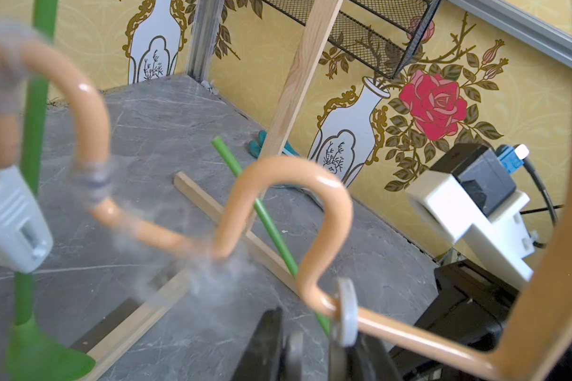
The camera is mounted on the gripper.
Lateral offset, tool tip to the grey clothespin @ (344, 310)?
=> Right 0.9 centimetres
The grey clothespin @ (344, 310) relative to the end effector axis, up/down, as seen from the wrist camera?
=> Up 1.8 centimetres
